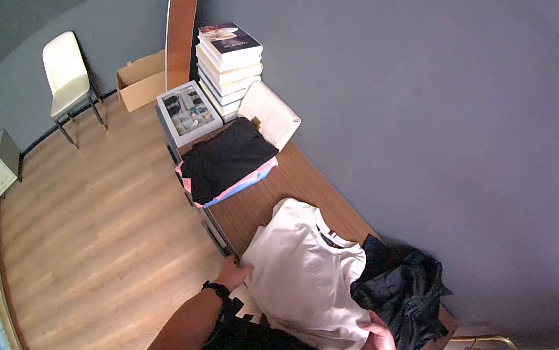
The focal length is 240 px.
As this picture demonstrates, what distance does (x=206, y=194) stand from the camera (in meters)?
0.699

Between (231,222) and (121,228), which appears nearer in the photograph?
(231,222)

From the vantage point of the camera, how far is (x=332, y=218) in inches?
29.77

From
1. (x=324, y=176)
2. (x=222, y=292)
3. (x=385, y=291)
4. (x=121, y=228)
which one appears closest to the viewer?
(x=222, y=292)

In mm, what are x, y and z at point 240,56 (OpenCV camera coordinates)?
(-140, -394, 725)

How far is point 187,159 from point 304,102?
43.2cm

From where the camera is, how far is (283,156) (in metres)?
0.842

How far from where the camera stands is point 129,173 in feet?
5.030

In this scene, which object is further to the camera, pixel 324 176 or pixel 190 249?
pixel 190 249

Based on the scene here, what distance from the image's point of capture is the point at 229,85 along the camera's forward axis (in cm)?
79.3

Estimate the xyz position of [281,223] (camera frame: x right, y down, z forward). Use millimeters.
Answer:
(3, 144, 705)

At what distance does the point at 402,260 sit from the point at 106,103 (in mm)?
2342

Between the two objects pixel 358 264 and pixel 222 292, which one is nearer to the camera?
pixel 222 292

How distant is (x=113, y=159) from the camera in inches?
61.42

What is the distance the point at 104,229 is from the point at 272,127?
4.226 ft

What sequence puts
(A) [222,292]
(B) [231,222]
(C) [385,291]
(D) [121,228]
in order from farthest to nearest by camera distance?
(D) [121,228] → (B) [231,222] → (C) [385,291] → (A) [222,292]

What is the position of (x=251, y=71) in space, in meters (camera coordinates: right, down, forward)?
(-0.108, -0.367, 0.795)

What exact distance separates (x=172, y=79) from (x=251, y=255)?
1.360m

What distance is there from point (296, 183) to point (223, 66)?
18.55 inches

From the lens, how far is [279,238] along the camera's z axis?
2.210 ft

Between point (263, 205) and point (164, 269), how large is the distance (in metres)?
0.888

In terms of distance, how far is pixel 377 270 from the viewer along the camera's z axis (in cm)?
62.5

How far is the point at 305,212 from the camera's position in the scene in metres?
0.745
